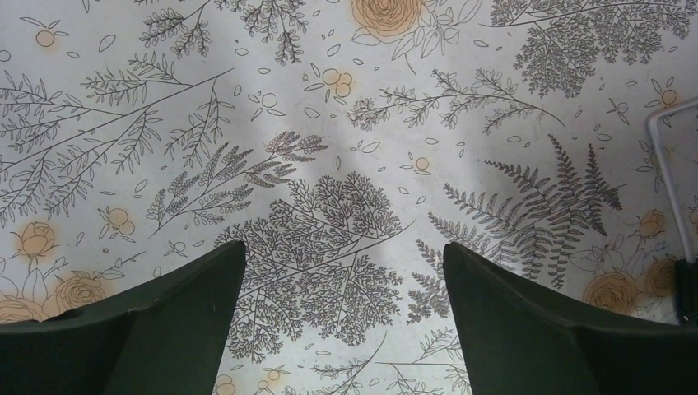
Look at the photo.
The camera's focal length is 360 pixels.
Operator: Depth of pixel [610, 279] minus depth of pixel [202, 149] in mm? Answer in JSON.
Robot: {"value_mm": 36}
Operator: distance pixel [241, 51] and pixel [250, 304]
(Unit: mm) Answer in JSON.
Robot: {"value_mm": 143}
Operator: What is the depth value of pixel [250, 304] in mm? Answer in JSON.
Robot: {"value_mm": 209}
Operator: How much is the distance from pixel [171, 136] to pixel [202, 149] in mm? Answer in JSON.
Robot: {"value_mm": 18}
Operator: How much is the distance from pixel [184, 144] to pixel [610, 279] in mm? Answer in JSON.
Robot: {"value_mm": 278}
